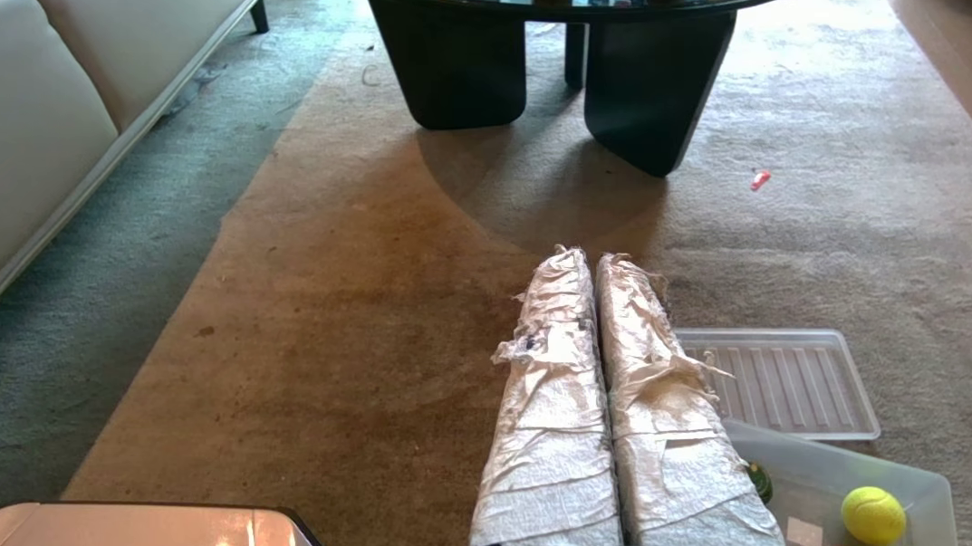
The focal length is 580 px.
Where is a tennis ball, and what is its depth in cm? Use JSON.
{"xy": [870, 508], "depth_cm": 67.2}
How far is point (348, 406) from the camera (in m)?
0.819
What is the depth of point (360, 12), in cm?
160.5
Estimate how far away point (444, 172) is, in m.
1.153
